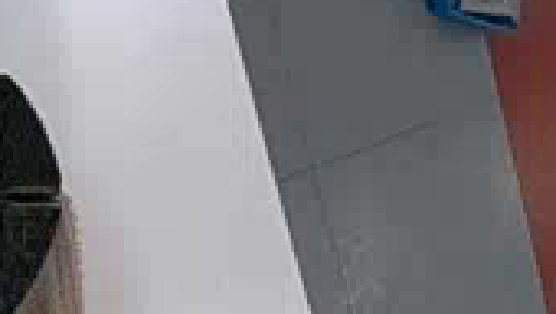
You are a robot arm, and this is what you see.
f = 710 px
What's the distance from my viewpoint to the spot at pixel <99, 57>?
0.32 meters.

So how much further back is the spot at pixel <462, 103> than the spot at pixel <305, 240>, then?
0.42 meters.

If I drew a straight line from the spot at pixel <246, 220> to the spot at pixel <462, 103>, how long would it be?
1.62 meters.

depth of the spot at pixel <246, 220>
0.36 meters.

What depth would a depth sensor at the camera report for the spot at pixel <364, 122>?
1.63 meters.

